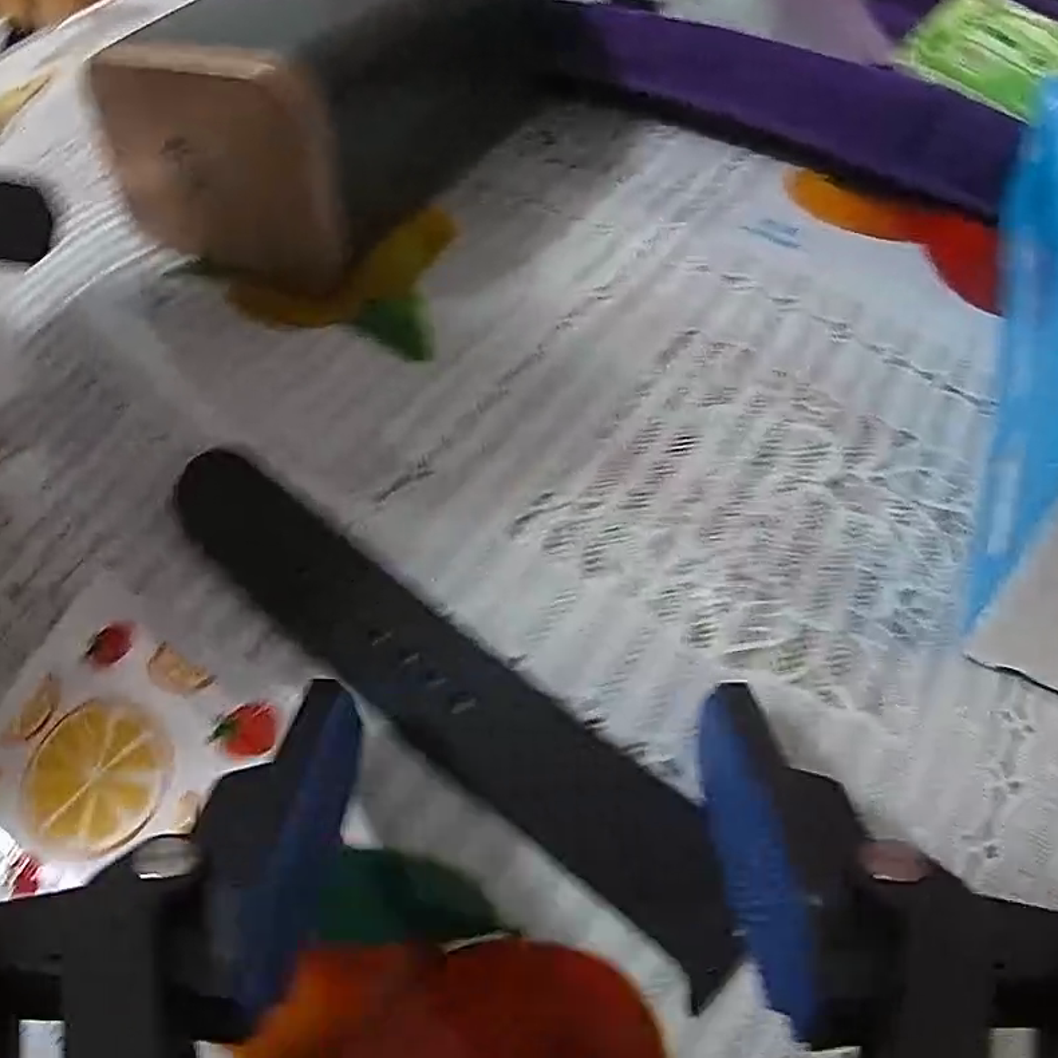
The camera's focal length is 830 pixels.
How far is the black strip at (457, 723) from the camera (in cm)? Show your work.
Physical span ~ 2.0 cm
Endpoints: (426, 757), (509, 667)
Span in the image = sqrt((509 - 426)**2 + (757 - 667)**2) = 122 px
Distance = focal length * physical span / span in the image = 830 * 2.0 / 122 = 13.6 cm
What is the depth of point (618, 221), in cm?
21.8
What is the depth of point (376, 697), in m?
0.134
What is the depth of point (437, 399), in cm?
17.5
